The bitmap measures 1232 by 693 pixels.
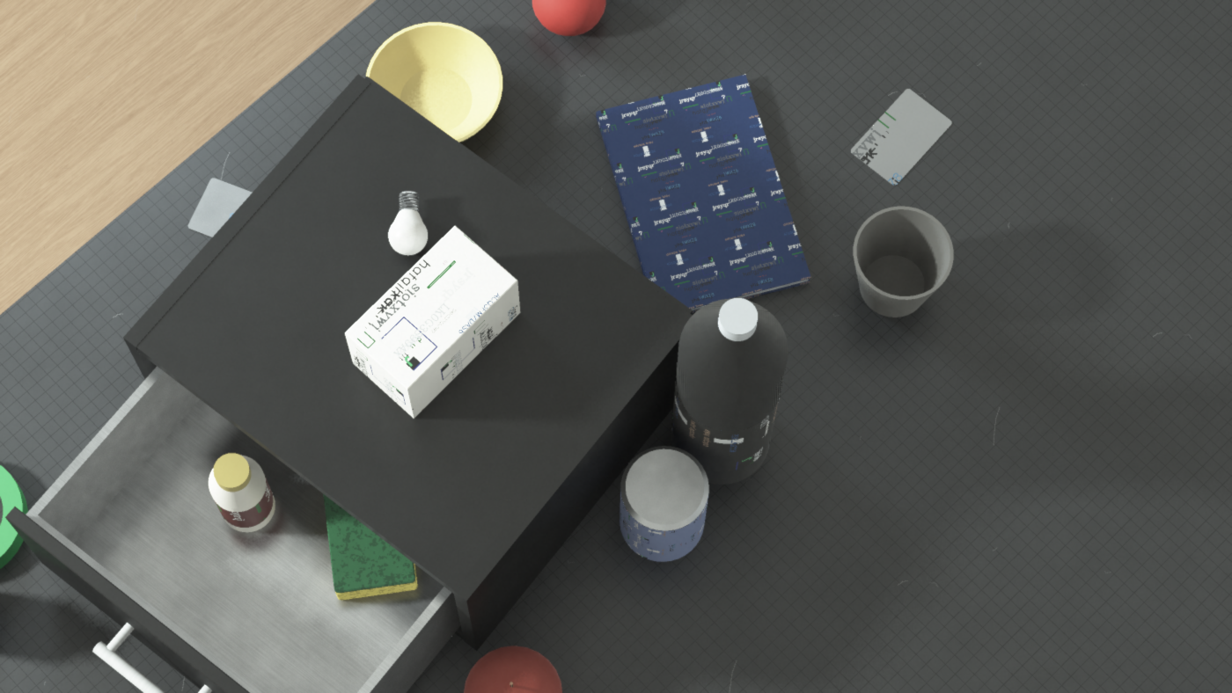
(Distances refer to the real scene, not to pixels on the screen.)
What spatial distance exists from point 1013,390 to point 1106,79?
32.4 centimetres

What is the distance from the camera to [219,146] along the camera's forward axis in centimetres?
236.1

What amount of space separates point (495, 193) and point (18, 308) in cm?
47.4

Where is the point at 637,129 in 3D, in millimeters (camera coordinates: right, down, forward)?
(20, -200, 2354)

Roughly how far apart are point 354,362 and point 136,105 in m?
1.284

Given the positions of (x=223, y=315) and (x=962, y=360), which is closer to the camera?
(x=223, y=315)

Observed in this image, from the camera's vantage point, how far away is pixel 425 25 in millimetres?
2360

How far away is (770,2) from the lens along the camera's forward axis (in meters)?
2.413

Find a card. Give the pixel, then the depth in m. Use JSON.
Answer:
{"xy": [901, 136], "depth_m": 2.367}

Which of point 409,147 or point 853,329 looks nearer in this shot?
point 409,147

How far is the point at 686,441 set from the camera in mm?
2182

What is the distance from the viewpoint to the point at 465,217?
2144 mm

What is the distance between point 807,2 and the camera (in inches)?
95.03

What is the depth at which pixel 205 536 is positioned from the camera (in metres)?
2.219

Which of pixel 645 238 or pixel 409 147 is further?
pixel 645 238

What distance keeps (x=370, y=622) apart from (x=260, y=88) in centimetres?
124.9

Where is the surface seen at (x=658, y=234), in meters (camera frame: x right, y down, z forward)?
(0.039, -0.102, 2.320)

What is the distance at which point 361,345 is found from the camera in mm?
2026

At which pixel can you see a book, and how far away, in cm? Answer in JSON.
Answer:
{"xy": [703, 194], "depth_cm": 233.3}
